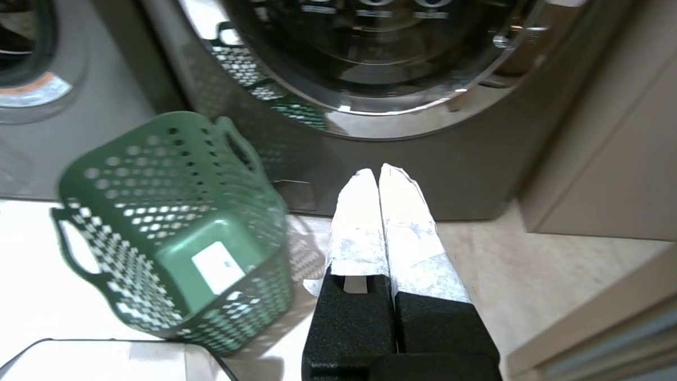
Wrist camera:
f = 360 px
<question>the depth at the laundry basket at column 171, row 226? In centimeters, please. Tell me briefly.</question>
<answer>About 84cm from the camera.</answer>
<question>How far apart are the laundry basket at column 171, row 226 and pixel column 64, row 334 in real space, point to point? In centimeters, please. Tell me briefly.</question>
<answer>~29cm</answer>
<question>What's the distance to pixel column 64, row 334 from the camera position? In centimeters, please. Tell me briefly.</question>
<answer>Maybe 75cm.</answer>
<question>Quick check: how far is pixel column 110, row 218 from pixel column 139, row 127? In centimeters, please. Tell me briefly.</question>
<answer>Approximately 19cm.</answer>
